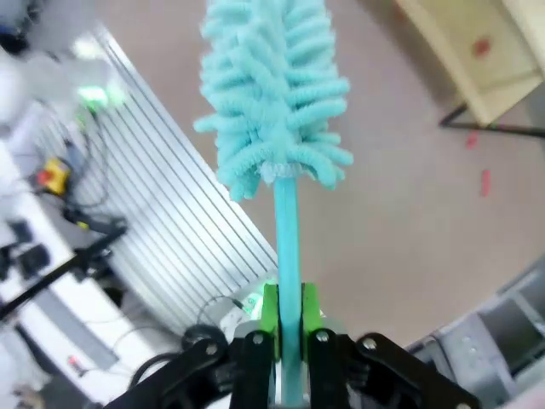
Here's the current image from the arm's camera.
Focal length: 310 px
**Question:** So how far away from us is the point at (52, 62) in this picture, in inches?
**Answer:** The camera is 18.7 inches from the point at (52, 62).

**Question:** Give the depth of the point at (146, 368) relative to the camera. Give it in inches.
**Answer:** 31.6 inches or so.

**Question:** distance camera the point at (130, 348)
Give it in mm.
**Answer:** Roughly 806 millimeters from the viewpoint.

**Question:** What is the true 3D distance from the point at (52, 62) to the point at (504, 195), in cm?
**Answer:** Approximately 97.3 centimeters.

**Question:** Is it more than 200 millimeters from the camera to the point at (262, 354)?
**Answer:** No.

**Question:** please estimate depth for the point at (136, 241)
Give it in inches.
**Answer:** Approximately 31.5 inches.

